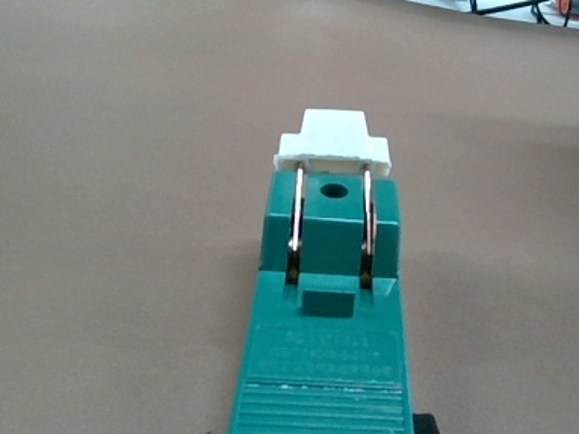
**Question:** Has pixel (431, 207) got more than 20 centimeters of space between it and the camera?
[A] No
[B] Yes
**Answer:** [B] Yes

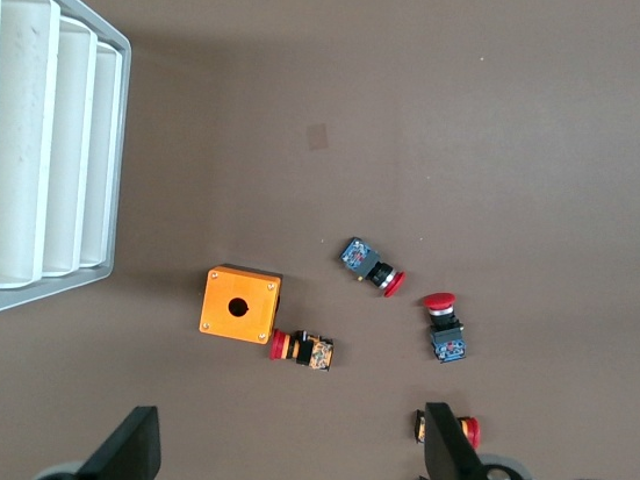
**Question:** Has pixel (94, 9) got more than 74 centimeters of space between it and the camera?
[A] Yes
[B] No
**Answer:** [B] No

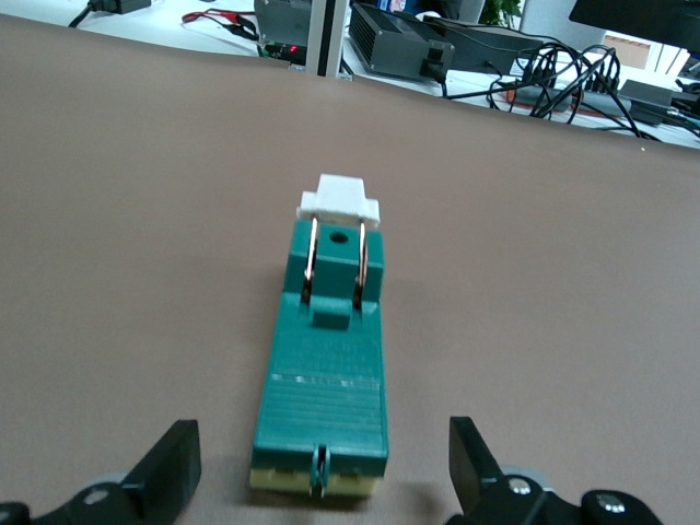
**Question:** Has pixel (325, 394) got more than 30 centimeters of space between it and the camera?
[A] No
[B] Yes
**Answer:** [A] No

